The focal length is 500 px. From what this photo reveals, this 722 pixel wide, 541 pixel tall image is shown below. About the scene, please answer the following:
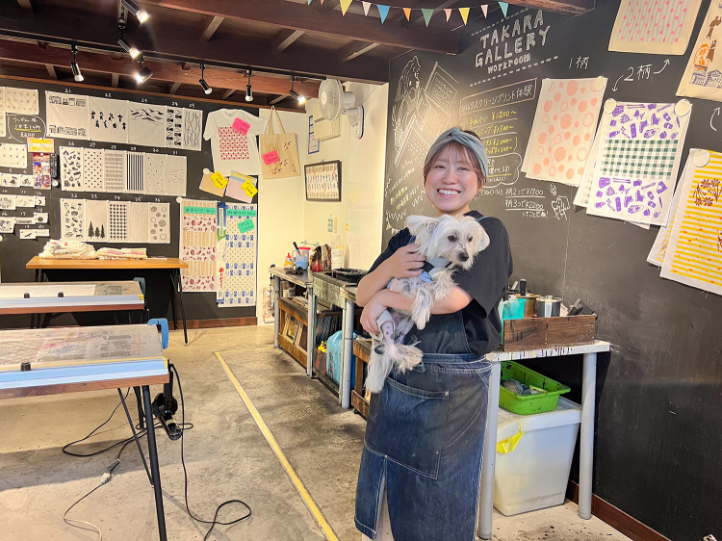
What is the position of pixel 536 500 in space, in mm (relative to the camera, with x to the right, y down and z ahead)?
(880, 1150, 2484)

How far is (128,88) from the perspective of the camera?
5.50 meters

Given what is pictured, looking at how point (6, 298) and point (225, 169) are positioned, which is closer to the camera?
point (6, 298)

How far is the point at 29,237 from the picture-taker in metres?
5.31

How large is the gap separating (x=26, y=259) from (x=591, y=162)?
556 centimetres

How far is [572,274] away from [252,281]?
14.6 ft

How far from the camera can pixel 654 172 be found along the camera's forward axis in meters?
2.18

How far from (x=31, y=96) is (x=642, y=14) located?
5.61 m

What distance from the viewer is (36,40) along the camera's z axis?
3.83m

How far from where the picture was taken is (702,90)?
2000 mm

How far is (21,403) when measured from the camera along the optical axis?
3.70 metres

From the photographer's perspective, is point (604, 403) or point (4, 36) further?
point (4, 36)

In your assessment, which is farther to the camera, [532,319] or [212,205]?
[212,205]

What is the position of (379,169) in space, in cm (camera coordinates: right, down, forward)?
(17, -92, 452)

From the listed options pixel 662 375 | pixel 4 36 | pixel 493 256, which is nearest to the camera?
pixel 493 256

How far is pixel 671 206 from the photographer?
2.11 metres

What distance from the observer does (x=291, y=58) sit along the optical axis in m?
4.17

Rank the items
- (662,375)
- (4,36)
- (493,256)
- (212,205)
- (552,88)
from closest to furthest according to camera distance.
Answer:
(493,256) < (662,375) < (552,88) < (4,36) < (212,205)

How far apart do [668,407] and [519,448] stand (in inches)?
26.3

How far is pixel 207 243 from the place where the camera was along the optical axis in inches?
235

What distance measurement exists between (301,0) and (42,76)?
3.59 meters

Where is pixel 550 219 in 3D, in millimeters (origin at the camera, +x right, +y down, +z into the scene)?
(1025, -274, 2686)

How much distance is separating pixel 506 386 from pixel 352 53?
2964 mm
